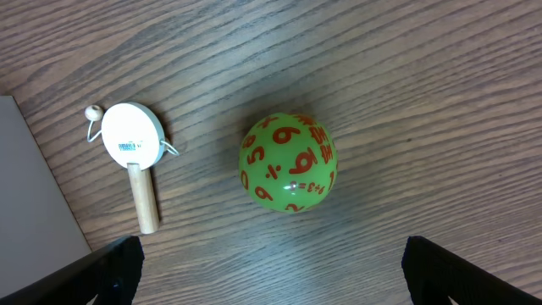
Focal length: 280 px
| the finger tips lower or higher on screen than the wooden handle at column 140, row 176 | lower |
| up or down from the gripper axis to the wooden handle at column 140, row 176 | down |
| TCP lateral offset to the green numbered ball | right: 0.01 metres |
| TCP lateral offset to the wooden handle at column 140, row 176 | left: 0.10 metres |
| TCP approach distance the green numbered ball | 0.07 metres |
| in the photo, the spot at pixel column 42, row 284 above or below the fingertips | below |
